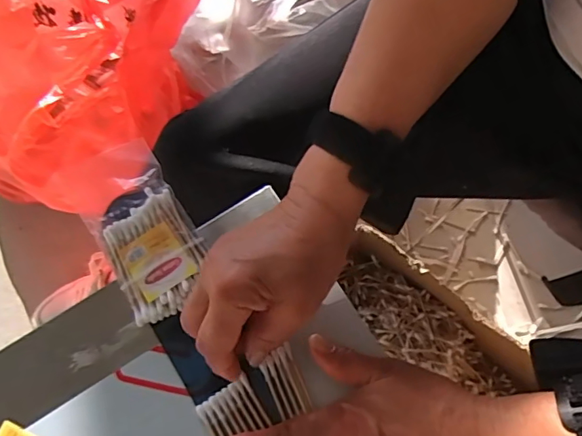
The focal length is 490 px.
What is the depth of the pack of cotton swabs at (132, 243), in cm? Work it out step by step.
Endpoints: (106, 148), (180, 310)
Actual size ≈ 12.9 cm
Apparent size = √((180 − 106)² + (310 − 148)²) = 178 px
Distance from the camera = focal length × actual size ÷ apparent size = 490 × 12.9 ÷ 178 = 35.5 cm
